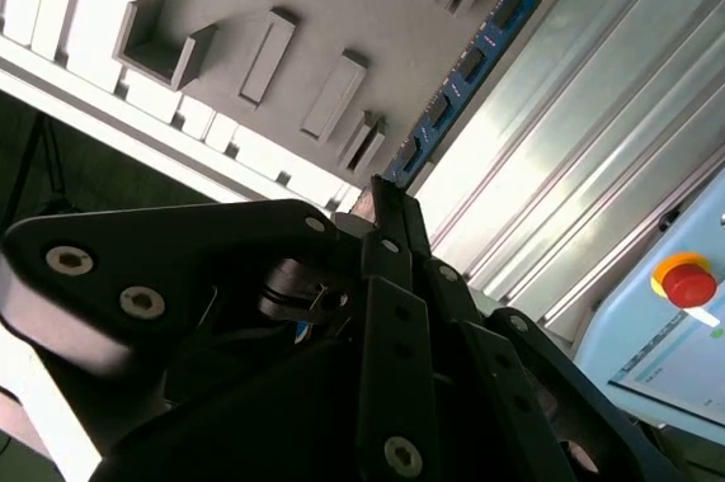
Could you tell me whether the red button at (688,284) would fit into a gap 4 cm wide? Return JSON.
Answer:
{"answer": true}
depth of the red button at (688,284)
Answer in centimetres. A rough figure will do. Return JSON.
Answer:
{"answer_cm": 32}
